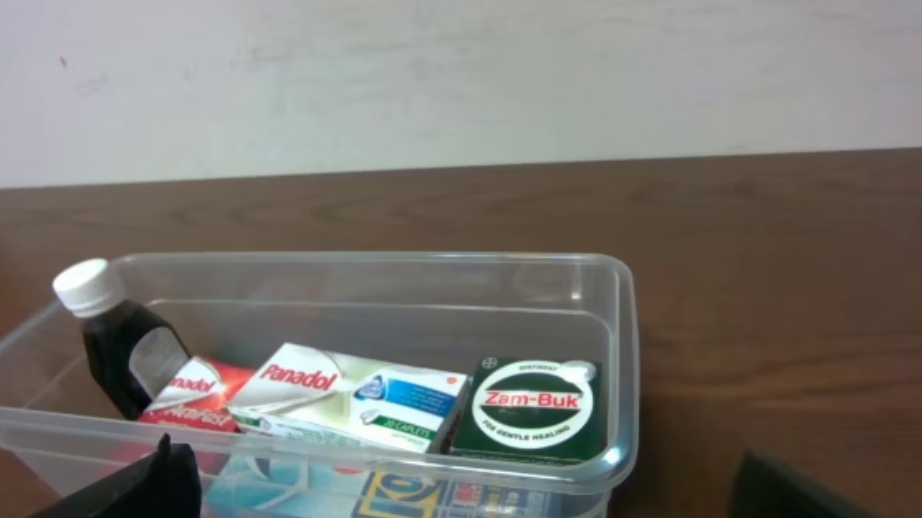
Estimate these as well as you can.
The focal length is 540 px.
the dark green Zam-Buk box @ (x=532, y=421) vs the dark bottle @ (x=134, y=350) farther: The dark bottle
